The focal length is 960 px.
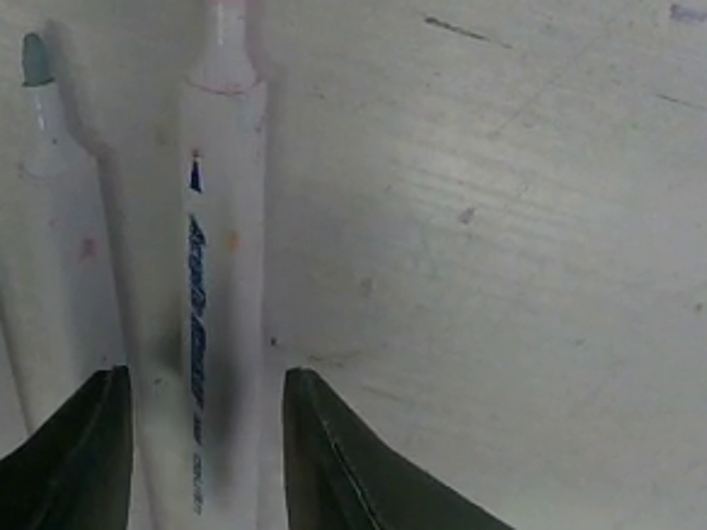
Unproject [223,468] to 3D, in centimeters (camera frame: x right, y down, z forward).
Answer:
(-2.4, 3.7, 17.2)

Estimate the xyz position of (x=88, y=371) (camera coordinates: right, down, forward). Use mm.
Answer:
(-46, 18, 160)

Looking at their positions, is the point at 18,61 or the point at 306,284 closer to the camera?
the point at 18,61

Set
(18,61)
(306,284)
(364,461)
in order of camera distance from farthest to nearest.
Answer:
(306,284), (18,61), (364,461)

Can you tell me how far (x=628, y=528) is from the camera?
18.5cm

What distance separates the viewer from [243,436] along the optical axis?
16.9 cm

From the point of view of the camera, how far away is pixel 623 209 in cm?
15.6

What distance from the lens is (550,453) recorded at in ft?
0.580

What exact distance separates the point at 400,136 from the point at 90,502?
7.3 cm

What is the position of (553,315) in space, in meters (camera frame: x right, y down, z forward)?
(0.032, 0.008, 0.164)

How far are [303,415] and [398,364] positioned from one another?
0.134 ft

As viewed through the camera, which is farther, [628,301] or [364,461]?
[628,301]

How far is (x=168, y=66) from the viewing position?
14.0 cm

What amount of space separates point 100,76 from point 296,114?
30mm

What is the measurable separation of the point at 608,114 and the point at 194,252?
0.221 ft

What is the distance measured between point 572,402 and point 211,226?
2.76 inches

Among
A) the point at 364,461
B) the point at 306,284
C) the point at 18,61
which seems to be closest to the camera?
the point at 364,461

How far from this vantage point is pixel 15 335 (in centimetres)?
15.8

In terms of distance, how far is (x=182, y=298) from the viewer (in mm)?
157

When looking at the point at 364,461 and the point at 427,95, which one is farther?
the point at 427,95

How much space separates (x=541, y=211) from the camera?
15.6 centimetres

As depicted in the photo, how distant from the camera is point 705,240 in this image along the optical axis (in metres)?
0.160
